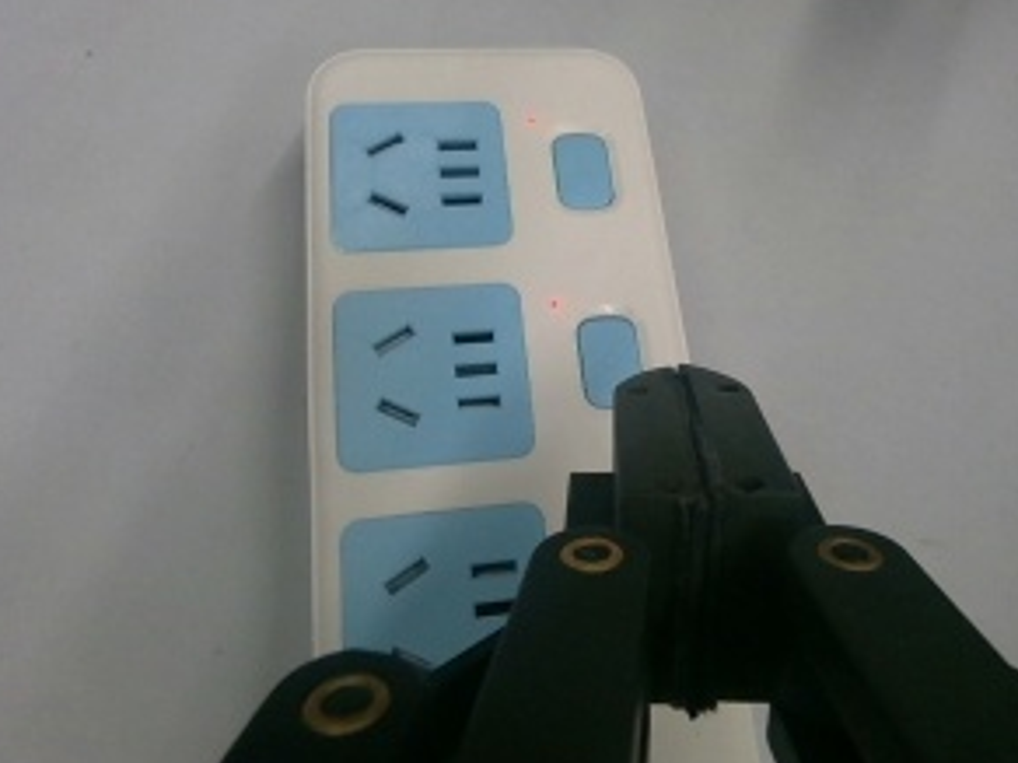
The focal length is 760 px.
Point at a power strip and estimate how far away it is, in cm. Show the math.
Location: (495, 285)
Opposite edges: (309, 360), (683, 353)
Span in pixels = sqrt((683 - 309)^2 + (360 - 353)^2) = 374 px
Actual span: about 6.8 cm
Depth = focal length * actual span / span in pixels = 760 * 6.8 / 374 = 13.8 cm
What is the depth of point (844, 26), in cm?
21.3
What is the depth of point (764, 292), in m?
0.181
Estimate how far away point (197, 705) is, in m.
0.138
